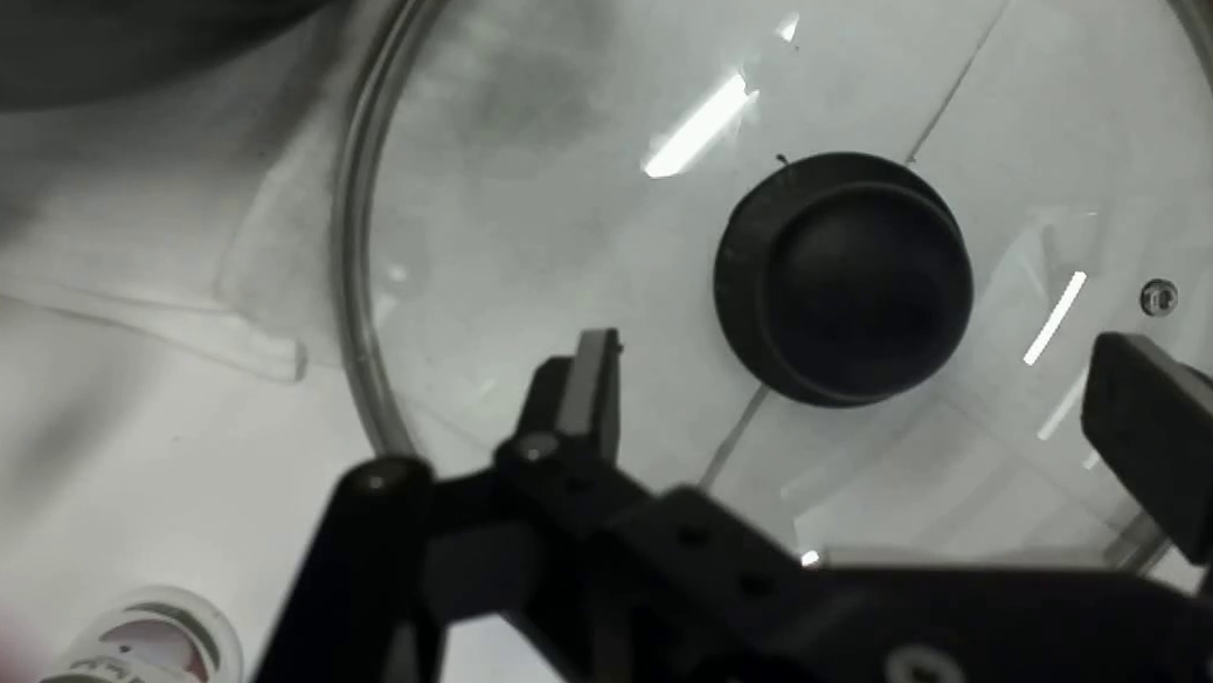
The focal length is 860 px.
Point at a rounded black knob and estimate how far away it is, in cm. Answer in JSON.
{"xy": [840, 269], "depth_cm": 19.0}
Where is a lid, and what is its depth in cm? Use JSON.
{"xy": [804, 119], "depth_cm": 23.4}
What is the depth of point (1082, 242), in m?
0.240
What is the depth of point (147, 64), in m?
0.177
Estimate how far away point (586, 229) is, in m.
0.234
